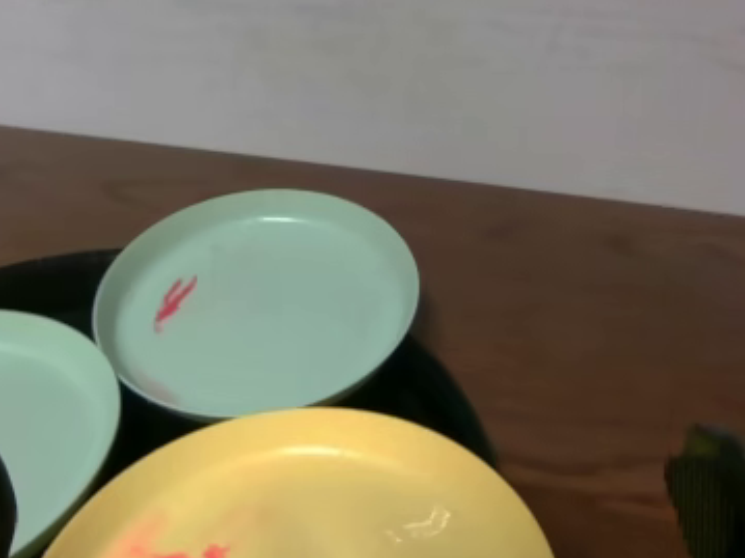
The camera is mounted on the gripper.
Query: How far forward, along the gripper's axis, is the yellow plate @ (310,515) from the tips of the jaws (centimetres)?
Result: 13.1 cm.
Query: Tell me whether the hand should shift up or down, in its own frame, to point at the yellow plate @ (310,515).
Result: Down.
